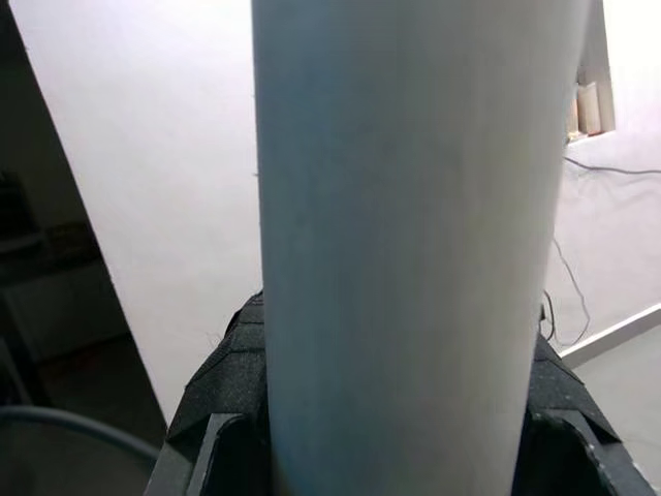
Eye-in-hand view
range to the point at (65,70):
78.1 cm
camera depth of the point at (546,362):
7.0 cm
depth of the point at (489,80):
4.7 cm
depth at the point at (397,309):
5.3 cm
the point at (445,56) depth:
4.6 cm
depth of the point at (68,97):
78.7 cm
